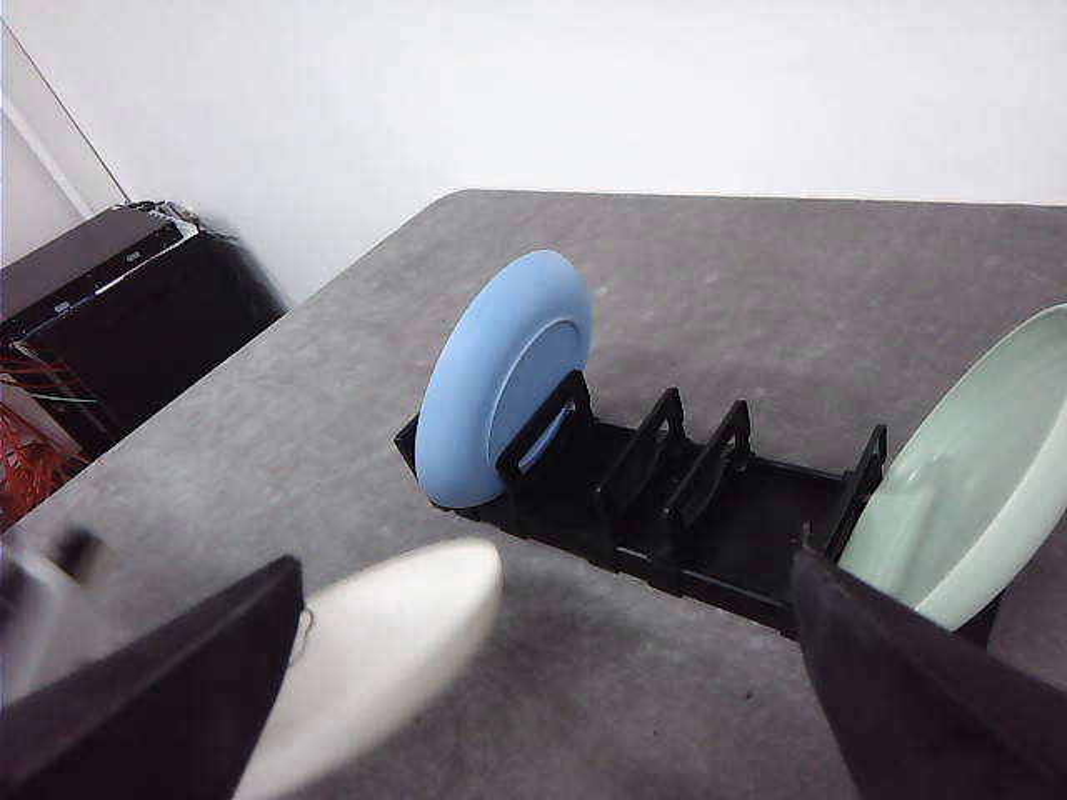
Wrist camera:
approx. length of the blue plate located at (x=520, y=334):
18.2 cm
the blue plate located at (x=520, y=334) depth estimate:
48.3 cm
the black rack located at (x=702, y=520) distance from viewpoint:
50.8 cm
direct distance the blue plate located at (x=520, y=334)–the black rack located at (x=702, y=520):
17.5 cm
